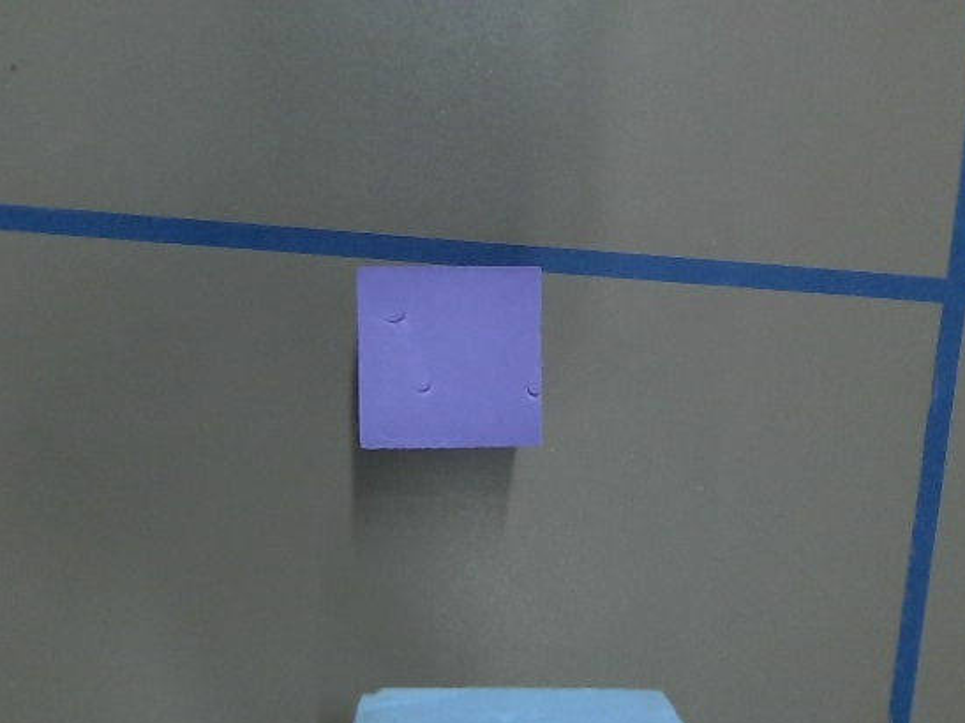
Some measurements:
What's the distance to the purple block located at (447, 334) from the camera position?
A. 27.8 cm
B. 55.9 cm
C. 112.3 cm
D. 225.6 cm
A.
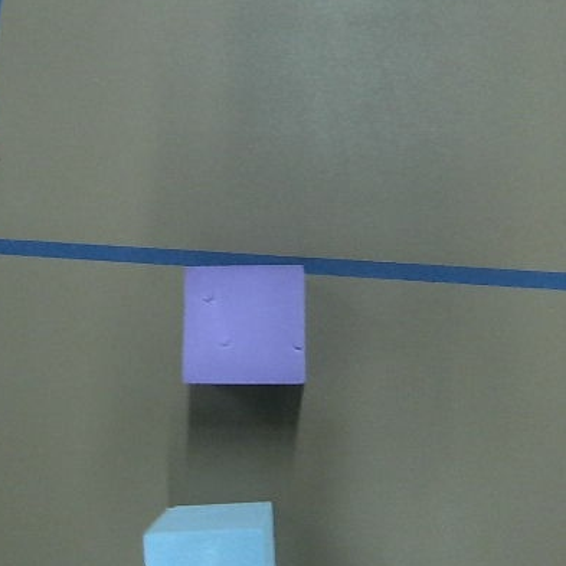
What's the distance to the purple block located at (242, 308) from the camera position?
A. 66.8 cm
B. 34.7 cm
B.
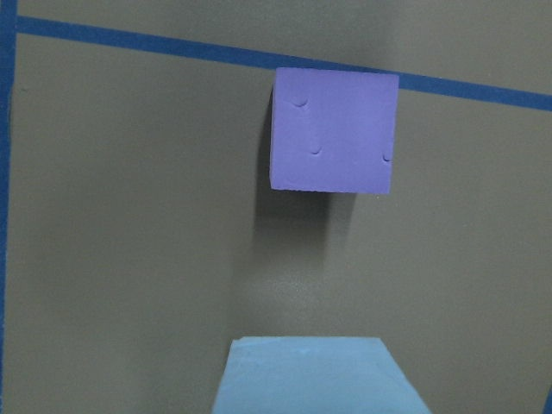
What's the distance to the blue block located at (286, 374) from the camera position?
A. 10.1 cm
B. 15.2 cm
B.
